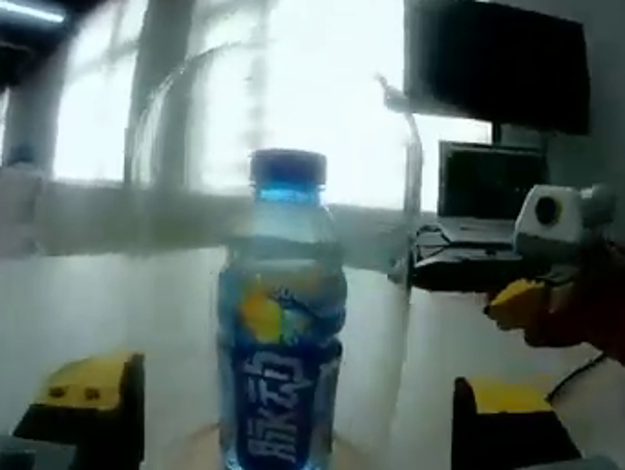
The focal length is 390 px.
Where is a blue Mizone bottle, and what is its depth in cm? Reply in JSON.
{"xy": [282, 280], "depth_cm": 17.8}
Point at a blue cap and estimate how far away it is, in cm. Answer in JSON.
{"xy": [273, 165], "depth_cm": 19.1}
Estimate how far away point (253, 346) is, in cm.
17.8
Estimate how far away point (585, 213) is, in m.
0.28
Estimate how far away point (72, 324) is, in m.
0.45
